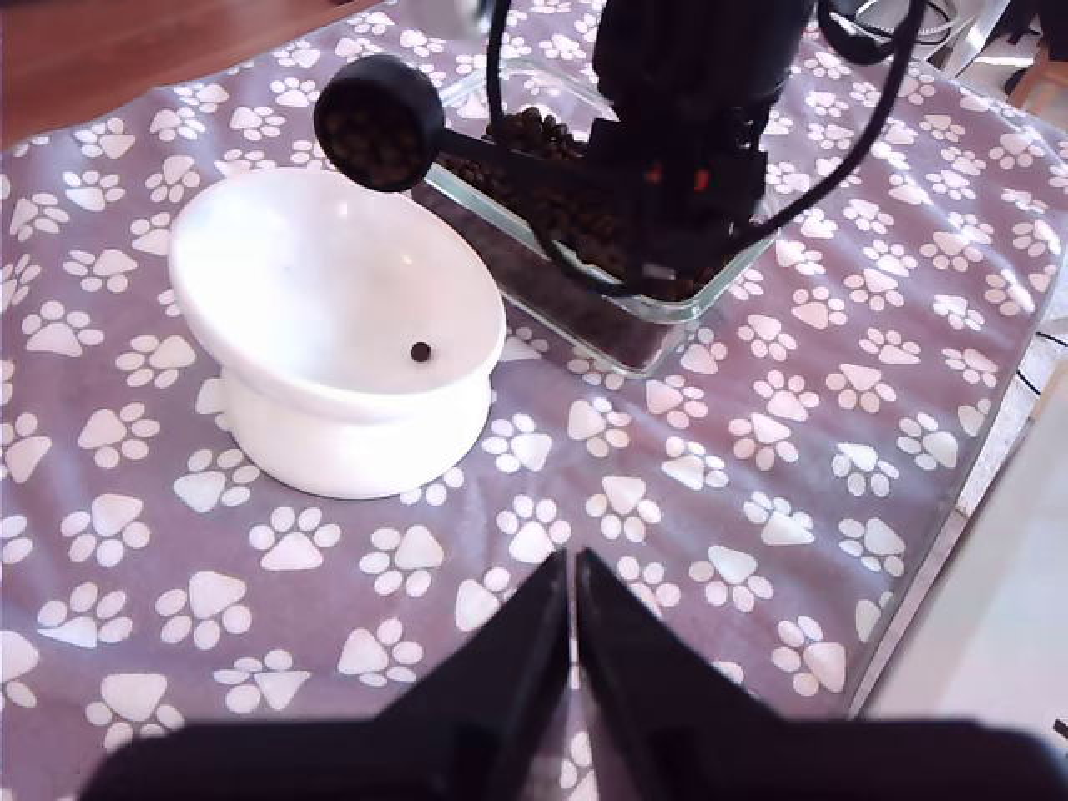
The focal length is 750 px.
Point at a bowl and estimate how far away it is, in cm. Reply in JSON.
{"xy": [319, 284], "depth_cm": 33.3}
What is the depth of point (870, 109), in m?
0.568
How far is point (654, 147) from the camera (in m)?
0.234
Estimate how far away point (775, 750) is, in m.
0.054
